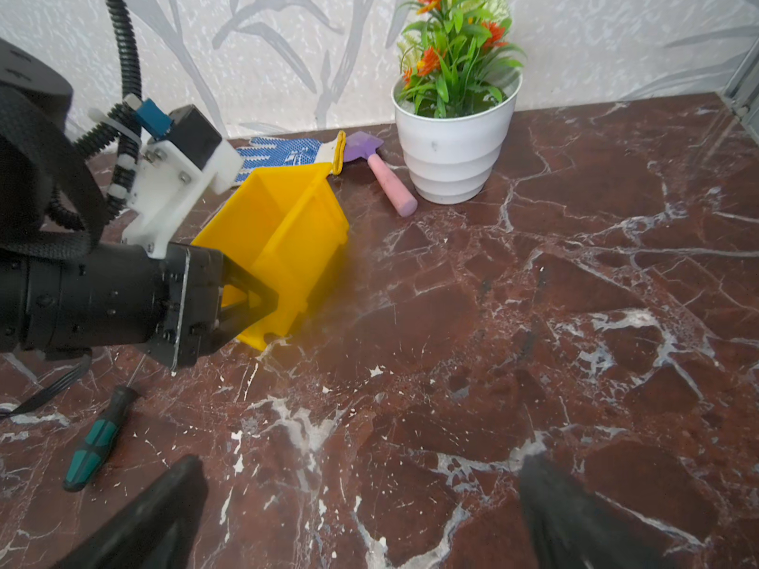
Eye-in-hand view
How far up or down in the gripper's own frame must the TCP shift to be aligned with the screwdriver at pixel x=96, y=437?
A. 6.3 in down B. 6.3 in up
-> A
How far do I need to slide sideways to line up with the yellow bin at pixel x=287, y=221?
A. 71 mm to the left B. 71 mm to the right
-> A
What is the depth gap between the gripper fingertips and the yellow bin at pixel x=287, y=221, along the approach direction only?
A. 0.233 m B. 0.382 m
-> A
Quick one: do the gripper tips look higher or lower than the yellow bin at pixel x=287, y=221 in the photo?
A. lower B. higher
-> A
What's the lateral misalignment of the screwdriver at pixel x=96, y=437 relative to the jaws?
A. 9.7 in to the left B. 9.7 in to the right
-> A
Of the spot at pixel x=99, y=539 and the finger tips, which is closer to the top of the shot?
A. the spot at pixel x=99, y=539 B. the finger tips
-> B
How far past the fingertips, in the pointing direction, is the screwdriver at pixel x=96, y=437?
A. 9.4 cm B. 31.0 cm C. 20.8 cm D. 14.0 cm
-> D
